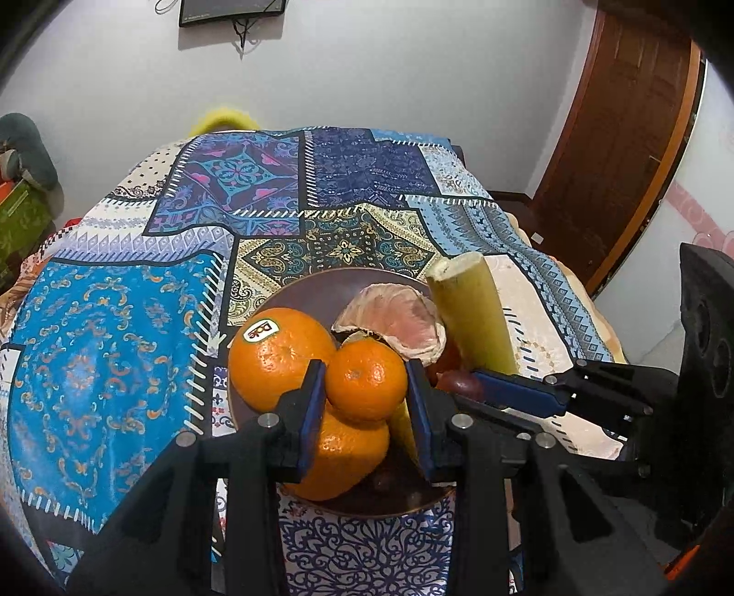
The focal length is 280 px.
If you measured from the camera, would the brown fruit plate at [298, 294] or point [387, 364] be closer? point [387, 364]
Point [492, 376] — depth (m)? 0.137 m
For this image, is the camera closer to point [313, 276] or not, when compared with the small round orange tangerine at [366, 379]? nope
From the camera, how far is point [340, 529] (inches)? 4.9 in
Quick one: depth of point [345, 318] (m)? 0.210 m
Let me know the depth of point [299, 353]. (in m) 0.147 m
